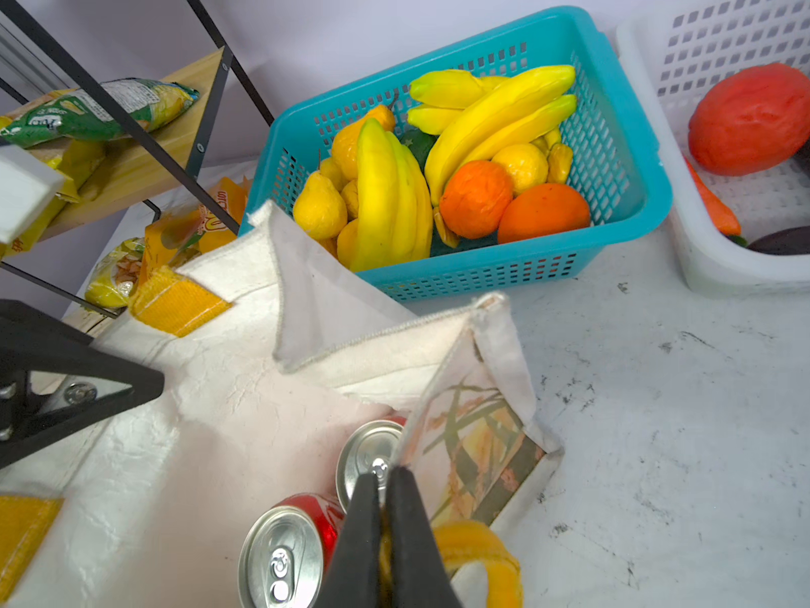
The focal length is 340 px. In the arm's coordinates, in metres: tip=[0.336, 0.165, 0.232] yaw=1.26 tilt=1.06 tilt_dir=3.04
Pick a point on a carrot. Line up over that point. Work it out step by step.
Carrot: pixel (727, 220)
Going straight down, the gripper lands at: (476, 509)
Gap right in the image ≈ 0.218 m
Gap up in the image ≈ 0.172 m
Image right, in the arm's axes = (cos(yaw), sin(yaw)) = (cos(1.26), sin(1.26)) = (0.306, 0.952)
Image up, in the arm's axes = (-sin(yaw), cos(yaw)) = (-0.952, 0.306)
Move = gap right × image right + gap up × image up = 0.218 × (0.306, 0.952) + 0.172 × (-0.952, 0.306) = (-0.097, 0.260) m
Goal = tip + move = (0.336, 0.165) + (-0.097, 0.260) = (0.239, 0.425) m
Distance to move = √((-0.097)² + 0.260²) = 0.278 m
Lined up to begin with (within 0.02 m)? 0.278 ≥ 0.02, so no
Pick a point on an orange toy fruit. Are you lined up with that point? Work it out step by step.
Orange toy fruit: pixel (477, 197)
Going straight down, the gripper lands at: (476, 509)
Gap right in the image ≈ 0.045 m
Gap up in the image ≈ 0.226 m
Image right, in the arm's axes = (cos(yaw), sin(yaw)) = (cos(1.26), sin(1.26)) = (0.306, 0.952)
Image up, in the arm's axes = (-sin(yaw), cos(yaw)) = (-0.952, 0.306)
Move = gap right × image right + gap up × image up = 0.045 × (0.306, 0.952) + 0.226 × (-0.952, 0.306) = (-0.201, 0.112) m
Goal = tip + move = (0.336, 0.165) + (-0.201, 0.112) = (0.135, 0.277) m
Distance to move = √((-0.201)² + 0.112²) = 0.230 m
Lined up (within 0.02 m)? 0.230 ≥ 0.02, so no
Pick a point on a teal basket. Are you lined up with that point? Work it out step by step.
Teal basket: pixel (618, 176)
Going straight down, the gripper lands at: (476, 509)
Gap right in the image ≈ 0.145 m
Gap up in the image ≈ 0.195 m
Image right, in the arm's axes = (cos(yaw), sin(yaw)) = (cos(1.26), sin(1.26)) = (0.306, 0.952)
Image up, in the arm's axes = (-sin(yaw), cos(yaw)) = (-0.952, 0.306)
Move = gap right × image right + gap up × image up = 0.145 × (0.306, 0.952) + 0.195 × (-0.952, 0.306) = (-0.141, 0.198) m
Goal = tip + move = (0.336, 0.165) + (-0.141, 0.198) = (0.195, 0.363) m
Distance to move = √((-0.141)² + 0.198²) = 0.243 m
Lined up (within 0.02 m)? 0.243 ≥ 0.02, so no
